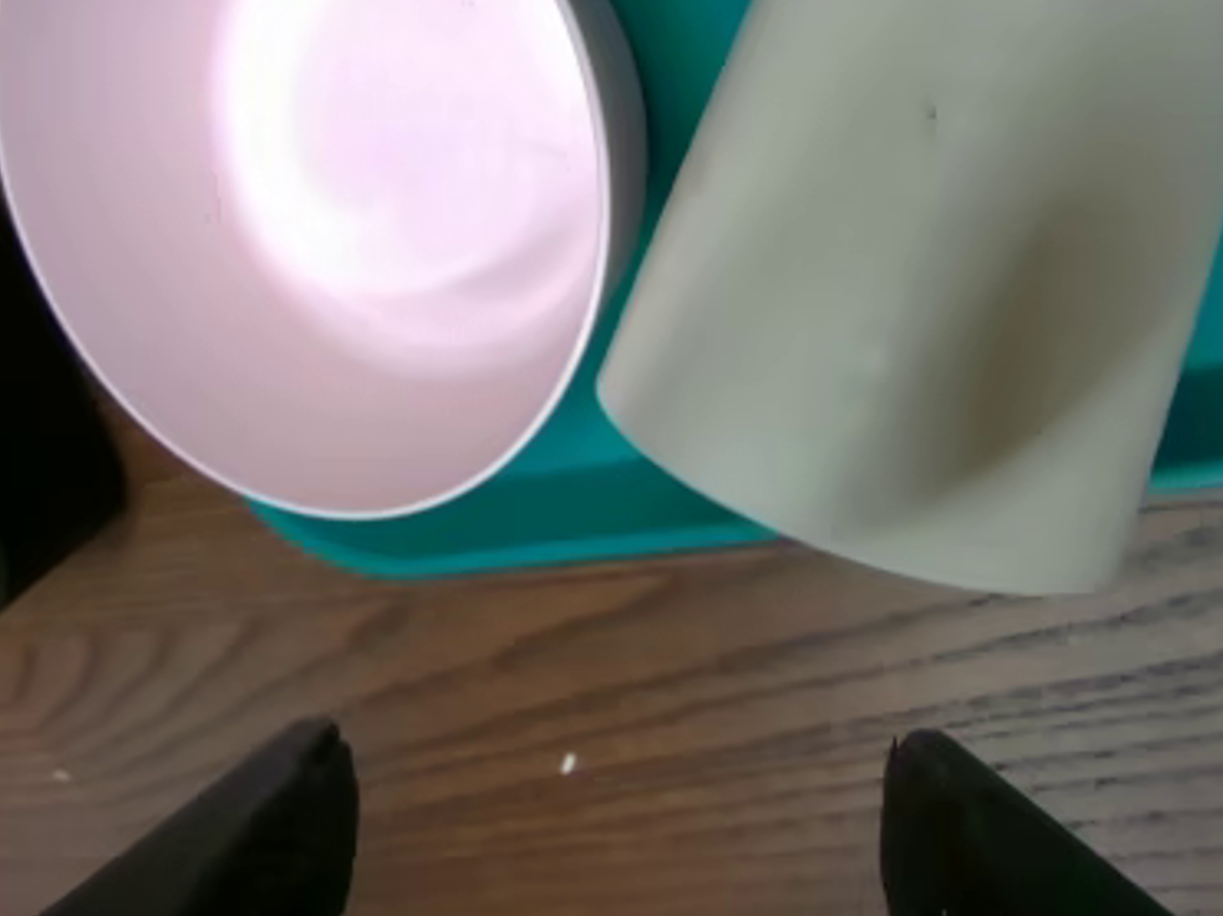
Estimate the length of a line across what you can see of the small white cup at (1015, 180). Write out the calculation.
True span ≈ 6.2 cm
Opposite edges: (719, 82), (1213, 247)
Span in pixels = sqrt((1213 - 719)^2 + (247 - 82)^2) = 521 px
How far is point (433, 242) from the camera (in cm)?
20.6
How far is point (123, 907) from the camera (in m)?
0.061
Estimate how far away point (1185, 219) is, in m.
0.123
